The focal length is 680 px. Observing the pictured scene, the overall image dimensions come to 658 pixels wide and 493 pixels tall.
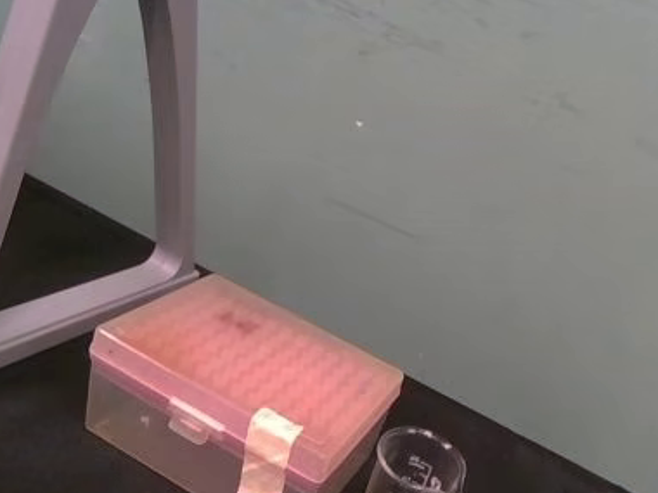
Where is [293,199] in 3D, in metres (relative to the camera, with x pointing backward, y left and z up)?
(-0.748, 0.036, 0.050)

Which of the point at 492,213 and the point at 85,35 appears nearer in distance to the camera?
the point at 492,213

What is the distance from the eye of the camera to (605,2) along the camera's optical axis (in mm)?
554

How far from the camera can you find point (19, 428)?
309 mm

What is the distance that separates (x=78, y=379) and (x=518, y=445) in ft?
0.772

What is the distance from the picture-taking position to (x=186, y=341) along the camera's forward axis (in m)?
0.309

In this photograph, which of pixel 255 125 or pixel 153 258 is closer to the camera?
pixel 153 258

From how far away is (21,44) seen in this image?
28.7 cm

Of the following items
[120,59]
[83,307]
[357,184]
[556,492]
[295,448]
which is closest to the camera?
[295,448]

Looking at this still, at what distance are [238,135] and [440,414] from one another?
46.4 centimetres

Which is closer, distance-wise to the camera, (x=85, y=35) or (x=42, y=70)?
(x=42, y=70)

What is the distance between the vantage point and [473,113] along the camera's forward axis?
630mm

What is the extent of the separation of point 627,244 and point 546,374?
0.510 feet

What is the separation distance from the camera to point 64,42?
292mm

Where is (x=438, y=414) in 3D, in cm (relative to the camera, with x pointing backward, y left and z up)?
(-38.3, -6.3, -9.7)

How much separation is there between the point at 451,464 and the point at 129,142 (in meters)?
0.660

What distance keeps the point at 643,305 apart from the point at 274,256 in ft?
1.301

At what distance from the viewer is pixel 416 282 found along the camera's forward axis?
0.701 metres

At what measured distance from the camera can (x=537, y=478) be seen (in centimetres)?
35.4

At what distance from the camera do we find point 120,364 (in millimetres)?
293

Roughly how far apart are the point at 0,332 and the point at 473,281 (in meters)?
0.445

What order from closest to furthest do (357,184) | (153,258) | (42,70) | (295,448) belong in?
(295,448) < (42,70) < (153,258) < (357,184)

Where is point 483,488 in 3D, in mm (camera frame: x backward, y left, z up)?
(-338, -79, -125)
